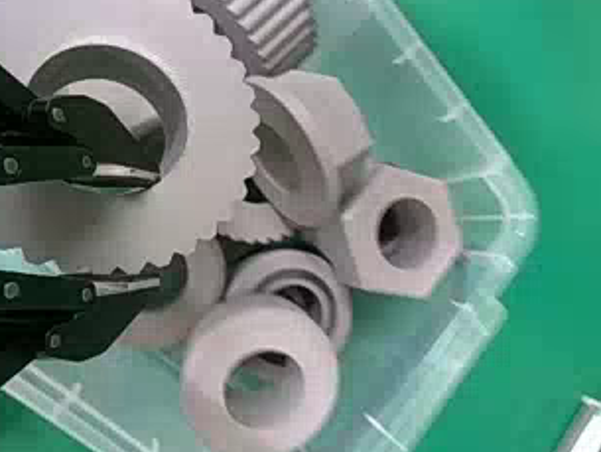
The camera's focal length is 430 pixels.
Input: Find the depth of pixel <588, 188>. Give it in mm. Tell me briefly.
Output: Pixel <588, 188> is at a depth of 486mm.
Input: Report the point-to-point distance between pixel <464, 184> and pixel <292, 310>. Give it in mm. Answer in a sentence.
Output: A straight line from pixel <464, 184> to pixel <292, 310> would be 158mm long.
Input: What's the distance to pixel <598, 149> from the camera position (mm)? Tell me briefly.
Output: Measured from the camera, pixel <598, 149> is 492mm away.
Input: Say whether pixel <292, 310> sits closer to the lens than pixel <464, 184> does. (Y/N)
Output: Y
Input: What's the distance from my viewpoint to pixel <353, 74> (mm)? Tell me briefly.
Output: In camera coordinates, pixel <353, 74> has a depth of 305mm.
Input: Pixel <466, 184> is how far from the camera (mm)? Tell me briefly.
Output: In camera coordinates, pixel <466, 184> has a depth of 306mm.
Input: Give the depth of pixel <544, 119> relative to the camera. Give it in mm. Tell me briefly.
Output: The camera's distance to pixel <544, 119> comes out to 468mm.
